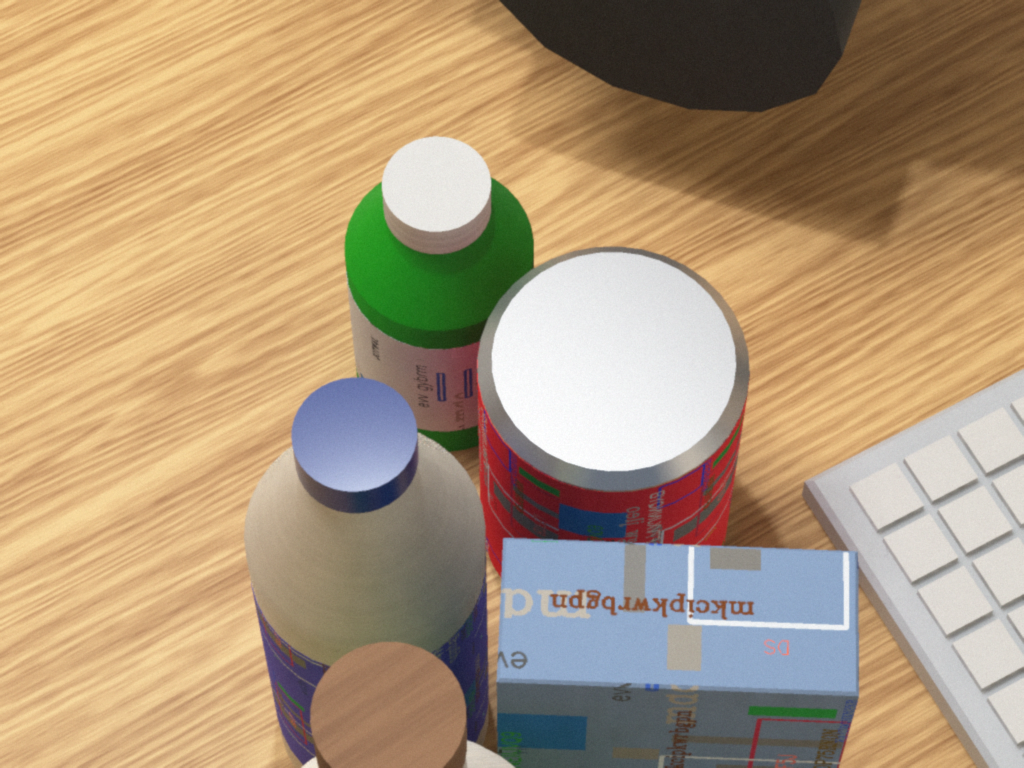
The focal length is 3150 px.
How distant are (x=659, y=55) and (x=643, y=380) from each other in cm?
12.5

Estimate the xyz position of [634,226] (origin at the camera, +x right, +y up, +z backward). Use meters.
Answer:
(0.039, 0.050, -0.994)

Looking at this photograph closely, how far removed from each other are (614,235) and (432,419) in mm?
97

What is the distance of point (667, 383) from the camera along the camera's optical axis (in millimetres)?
848

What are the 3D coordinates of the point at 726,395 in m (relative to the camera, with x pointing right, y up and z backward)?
(0.058, -0.003, -0.846)

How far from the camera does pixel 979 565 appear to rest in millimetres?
925

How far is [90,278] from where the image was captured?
38.82 inches

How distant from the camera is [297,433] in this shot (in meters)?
0.750

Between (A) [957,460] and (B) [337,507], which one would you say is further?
(A) [957,460]

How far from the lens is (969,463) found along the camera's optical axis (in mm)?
943

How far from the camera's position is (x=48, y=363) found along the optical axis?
38.31 inches

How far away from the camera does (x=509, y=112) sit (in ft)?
3.321

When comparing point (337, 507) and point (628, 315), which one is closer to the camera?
point (337, 507)

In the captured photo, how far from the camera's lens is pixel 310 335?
977mm

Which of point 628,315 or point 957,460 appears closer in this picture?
point 628,315

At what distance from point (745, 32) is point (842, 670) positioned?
9.05 inches

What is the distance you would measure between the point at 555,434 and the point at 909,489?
144mm
